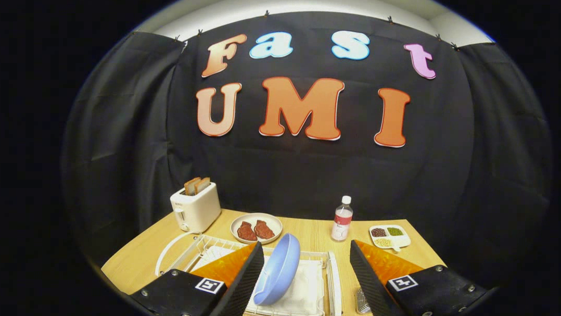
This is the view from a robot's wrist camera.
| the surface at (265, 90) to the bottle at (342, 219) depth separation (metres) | 0.235 |
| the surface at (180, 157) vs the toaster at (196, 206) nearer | toaster at (196, 206) |
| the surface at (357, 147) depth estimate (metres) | 0.650 |
